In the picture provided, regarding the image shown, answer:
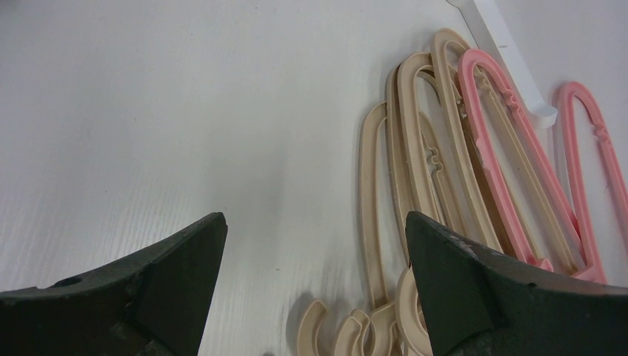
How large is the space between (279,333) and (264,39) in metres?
0.242

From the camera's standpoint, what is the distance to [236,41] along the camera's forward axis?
0.886 feet

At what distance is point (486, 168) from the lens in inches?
11.58

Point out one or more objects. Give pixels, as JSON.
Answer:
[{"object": "beige hangers", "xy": [415, 148]}]

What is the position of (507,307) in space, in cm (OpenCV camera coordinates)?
(4.1, 2.8, 7.0)

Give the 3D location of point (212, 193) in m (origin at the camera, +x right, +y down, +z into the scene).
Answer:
(-0.081, 0.011, 0.245)

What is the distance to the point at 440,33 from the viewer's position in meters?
0.323

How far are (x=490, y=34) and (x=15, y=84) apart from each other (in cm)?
42.4

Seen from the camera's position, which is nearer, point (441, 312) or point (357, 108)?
point (441, 312)

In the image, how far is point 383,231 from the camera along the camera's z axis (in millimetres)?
284

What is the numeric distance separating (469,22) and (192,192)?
34.3 centimetres

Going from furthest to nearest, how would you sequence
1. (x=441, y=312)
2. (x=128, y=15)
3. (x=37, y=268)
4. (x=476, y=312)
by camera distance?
(x=128, y=15)
(x=37, y=268)
(x=441, y=312)
(x=476, y=312)

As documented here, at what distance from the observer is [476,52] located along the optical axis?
1.080 ft

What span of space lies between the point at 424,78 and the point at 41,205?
1.089ft

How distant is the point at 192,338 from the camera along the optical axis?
111 mm

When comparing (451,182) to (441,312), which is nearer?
(441,312)

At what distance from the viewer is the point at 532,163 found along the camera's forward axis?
0.345m

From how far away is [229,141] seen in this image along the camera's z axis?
25.5 cm
